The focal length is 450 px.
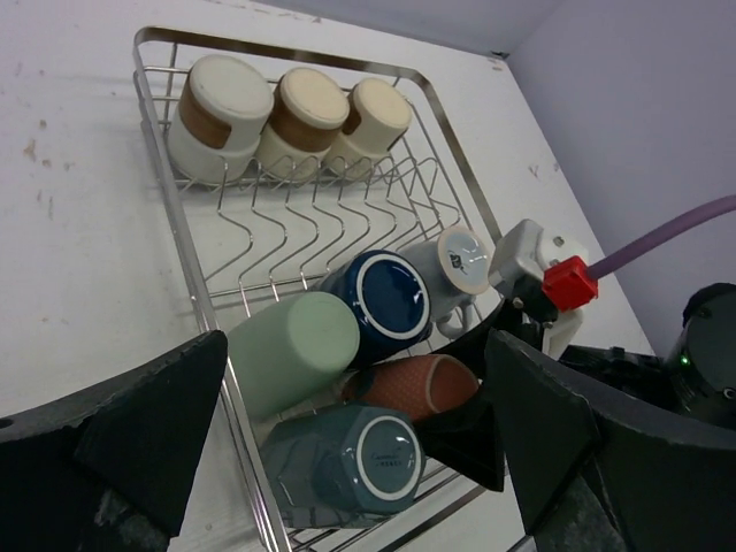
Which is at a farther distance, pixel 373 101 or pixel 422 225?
pixel 422 225

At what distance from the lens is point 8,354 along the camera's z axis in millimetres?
297

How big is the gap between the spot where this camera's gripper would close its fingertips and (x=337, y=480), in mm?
139

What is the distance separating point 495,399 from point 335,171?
391 millimetres

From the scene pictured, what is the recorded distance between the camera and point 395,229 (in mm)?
537

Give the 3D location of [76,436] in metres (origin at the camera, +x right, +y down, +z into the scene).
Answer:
(-0.049, 0.026, 0.073)

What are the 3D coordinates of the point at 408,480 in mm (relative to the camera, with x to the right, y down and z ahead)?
(20, 119, 264)

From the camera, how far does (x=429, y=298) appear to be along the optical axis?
36.8cm

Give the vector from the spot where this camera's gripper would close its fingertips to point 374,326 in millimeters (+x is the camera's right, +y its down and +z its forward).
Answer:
(7, 9, 177)

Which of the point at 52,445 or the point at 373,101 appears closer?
the point at 52,445

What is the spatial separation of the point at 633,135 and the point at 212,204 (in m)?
0.73

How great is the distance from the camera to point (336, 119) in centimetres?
39.3

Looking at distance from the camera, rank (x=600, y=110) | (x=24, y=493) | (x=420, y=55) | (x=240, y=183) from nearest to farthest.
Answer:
(x=24, y=493), (x=240, y=183), (x=420, y=55), (x=600, y=110)

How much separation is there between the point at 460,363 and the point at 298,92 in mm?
260

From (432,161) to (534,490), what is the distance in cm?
57.2

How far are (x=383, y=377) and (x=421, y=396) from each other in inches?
1.80

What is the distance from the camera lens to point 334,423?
0.893 feet

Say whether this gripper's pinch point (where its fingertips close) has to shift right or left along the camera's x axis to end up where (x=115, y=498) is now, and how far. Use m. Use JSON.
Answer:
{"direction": "left", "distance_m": 0.041}

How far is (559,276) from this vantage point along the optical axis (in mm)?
214

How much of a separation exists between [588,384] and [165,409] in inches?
3.73

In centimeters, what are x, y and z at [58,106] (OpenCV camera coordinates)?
(-27.1, -14.8, 37.8)

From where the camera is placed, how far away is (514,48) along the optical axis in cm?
92.3

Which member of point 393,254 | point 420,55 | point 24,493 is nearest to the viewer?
point 24,493

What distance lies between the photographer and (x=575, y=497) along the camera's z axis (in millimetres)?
80

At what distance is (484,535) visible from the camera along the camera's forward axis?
44.2 centimetres

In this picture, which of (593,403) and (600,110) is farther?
(600,110)

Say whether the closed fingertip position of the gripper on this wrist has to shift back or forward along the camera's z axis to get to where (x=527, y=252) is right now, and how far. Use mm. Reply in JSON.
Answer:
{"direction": "forward", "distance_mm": 76}
